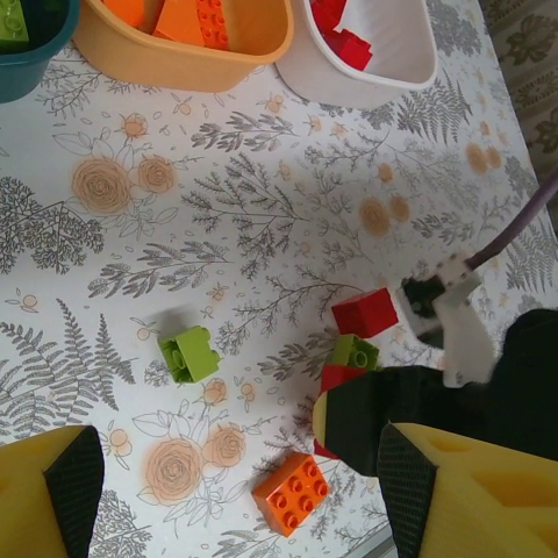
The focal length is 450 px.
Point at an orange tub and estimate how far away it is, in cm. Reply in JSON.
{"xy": [120, 51], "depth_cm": 28.7}
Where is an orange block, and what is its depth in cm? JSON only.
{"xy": [286, 499], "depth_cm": 30.4}
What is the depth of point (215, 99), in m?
0.37
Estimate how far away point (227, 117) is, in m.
0.37
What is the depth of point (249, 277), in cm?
35.2
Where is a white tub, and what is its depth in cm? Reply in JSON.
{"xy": [394, 26], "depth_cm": 46.1}
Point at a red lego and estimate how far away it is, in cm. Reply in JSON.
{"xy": [365, 314], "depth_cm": 36.1}
